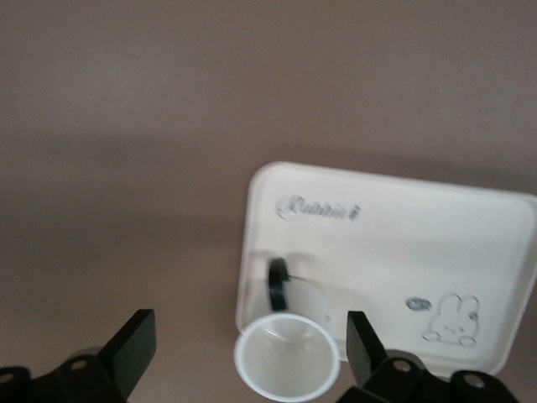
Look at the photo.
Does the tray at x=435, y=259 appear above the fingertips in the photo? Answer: Yes.
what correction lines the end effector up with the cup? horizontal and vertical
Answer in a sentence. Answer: That's 1.0 in right and 4.4 in down.
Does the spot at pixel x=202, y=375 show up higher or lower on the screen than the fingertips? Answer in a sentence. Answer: The spot at pixel x=202, y=375 is lower in the frame.
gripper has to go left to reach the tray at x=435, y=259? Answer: no
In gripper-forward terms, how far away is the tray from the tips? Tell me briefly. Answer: Still 7.2 in.
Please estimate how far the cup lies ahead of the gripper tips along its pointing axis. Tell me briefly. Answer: Around 7.0 in forward.
